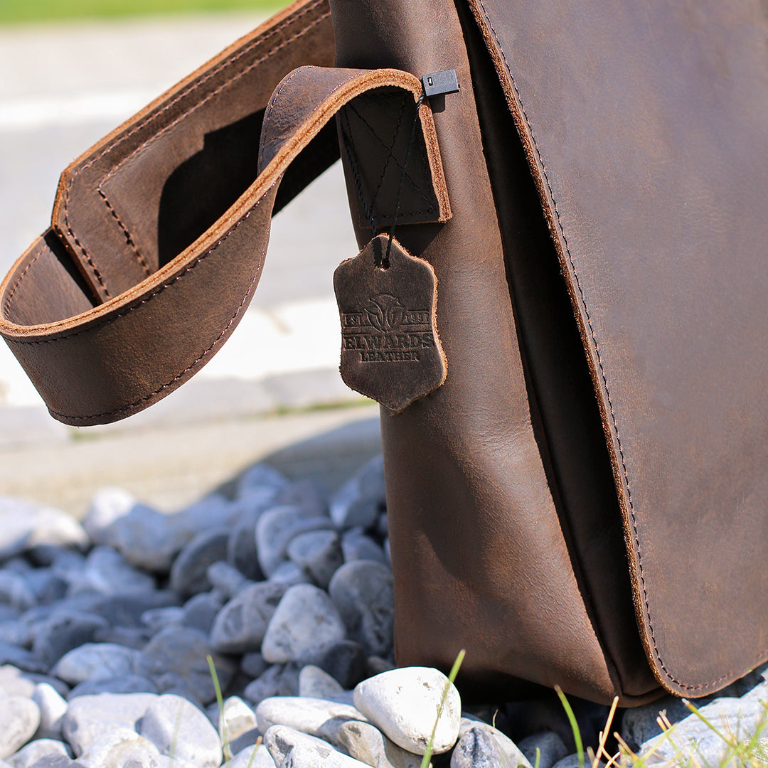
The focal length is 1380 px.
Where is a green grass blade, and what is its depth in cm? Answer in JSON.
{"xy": [220, 710], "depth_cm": 54.6}
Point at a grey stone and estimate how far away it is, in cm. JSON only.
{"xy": [306, 716], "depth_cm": 55.9}
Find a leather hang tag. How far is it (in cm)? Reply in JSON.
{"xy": [389, 324], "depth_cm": 53.5}
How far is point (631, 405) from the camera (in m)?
0.54
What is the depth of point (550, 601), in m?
0.54
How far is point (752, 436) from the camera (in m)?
0.57
